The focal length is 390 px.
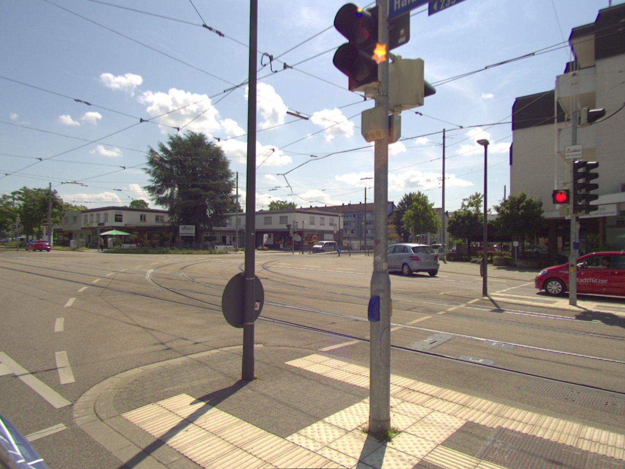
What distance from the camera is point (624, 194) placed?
1627cm

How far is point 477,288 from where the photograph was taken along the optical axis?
45.7 feet

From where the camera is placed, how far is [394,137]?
303 centimetres

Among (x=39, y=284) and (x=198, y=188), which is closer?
(x=39, y=284)

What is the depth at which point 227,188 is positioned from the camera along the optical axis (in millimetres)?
61192

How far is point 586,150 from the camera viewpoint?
20352 millimetres

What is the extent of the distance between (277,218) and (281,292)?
194 feet

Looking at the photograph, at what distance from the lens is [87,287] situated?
489 inches

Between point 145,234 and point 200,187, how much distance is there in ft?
49.6

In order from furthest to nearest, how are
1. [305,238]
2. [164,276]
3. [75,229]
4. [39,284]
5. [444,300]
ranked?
[75,229] > [305,238] > [164,276] > [39,284] > [444,300]

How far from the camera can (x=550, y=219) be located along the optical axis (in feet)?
92.4

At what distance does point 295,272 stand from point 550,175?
2093cm

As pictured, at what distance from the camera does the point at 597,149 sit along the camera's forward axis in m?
20.1

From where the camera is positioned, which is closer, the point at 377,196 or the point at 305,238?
the point at 377,196

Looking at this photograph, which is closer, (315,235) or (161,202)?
(161,202)

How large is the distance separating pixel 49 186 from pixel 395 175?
7769cm

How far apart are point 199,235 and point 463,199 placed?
46.3 meters

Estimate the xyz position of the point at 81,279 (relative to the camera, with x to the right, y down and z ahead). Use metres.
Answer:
(-9.15, 1.71, 15.43)

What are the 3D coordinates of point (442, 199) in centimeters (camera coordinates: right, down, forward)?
(1225, -324, 3662)

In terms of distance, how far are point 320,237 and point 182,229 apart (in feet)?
82.0

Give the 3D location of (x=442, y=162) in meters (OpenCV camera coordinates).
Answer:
(12.24, -6.63, 36.68)

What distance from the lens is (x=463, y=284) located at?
1534 cm

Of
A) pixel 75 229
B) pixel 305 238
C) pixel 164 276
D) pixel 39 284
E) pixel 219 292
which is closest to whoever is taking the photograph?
pixel 219 292
